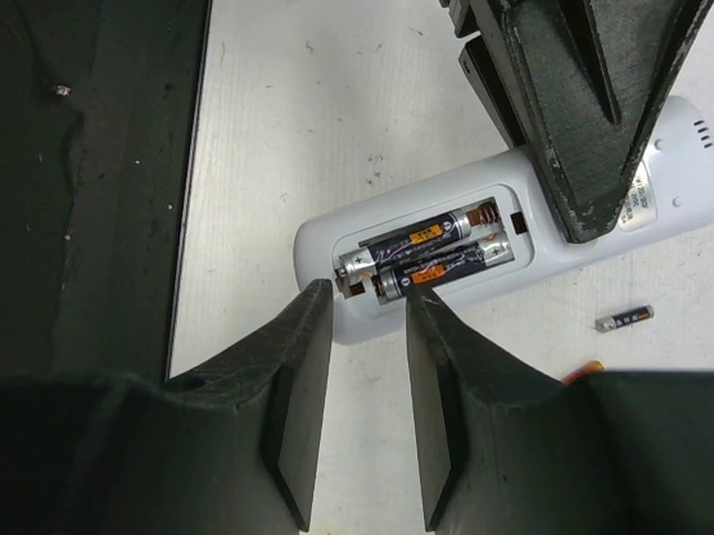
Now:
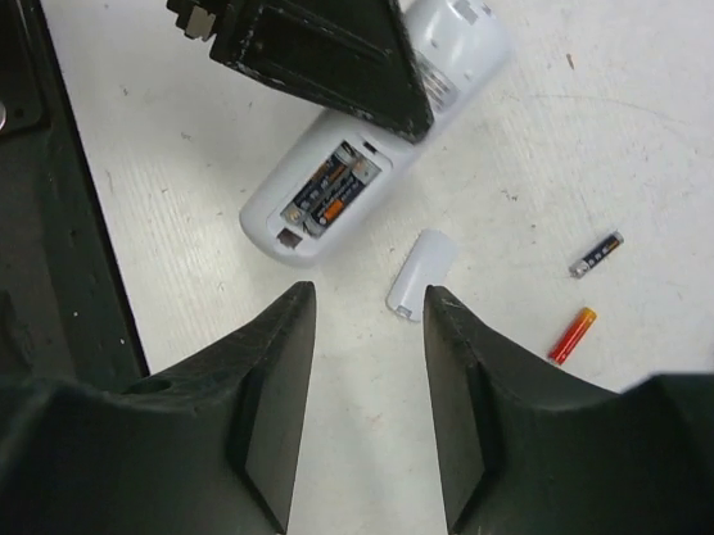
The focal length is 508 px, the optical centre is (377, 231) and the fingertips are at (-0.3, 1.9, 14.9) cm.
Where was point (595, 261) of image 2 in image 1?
[622, 323]
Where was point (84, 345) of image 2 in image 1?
[132, 195]
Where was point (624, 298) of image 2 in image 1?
[632, 367]
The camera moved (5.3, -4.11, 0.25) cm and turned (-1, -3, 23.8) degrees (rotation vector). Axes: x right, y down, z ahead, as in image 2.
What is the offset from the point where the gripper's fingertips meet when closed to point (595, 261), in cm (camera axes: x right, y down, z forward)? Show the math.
Same point in image 1: (622, 323)
Lens distortion: small
Corrected for the turn = (622, 323) rotated by (1, 3, -23.8) degrees = (670, 202)
Parallax in x = 670 − 595 = 75 px
Pixels from centre = 670 − 377 = 293 px
Depth = (focal length × move right − pixels from centre × move ahead) / parallax = (508 × 5.3 − 293 × 0.25) / 75 = (2692.4 − 73.25) / 75 = 2619.15 / 75 = 34.9 cm
Right of the camera = (x − centre x) × depth / focal length = (595 − 377) × 34.9 / 508 = 15.0 cm
Down from the camera = (y − centre y) × depth / focal length = (261 − 231) × 34.9 / 508 = 2.1 cm
Offset = (right, down, depth) − fingertips = (15.0, 2.1, 34.9) − (-0.3, 1.9, 14.9) = (15.3, 0.2, 20.0) cm
Between the fingers? no
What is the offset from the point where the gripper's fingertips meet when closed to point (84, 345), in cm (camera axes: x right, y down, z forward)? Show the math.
Same point in image 1: (132, 195)
Lens distortion: small
Corrected for the turn = (132, 195) rotated by (1, 3, -23.8) degrees = (168, 281)
Parallax in x = 168 − 84 = 84 px
Pixels from centre = 168 − 377 = -209 px
Depth = (focal length × move right − pixels from centre × move ahead) / parallax = (508 × 5.3 − (-209) × 0.25) / 84 = (2692.4 − (-52.25)) / 84 = 2744.65 / 84 = 32.7 cm
Right of the camera ≈ -19.2 cm
Down from the camera ≈ 7.4 cm
Offset = (right, down, depth) − fingertips = (-19.2, 7.4, 32.7) − (-0.3, 1.9, 14.9) = (-18.9, 5.5, 17.8) cm
Between the fingers? no
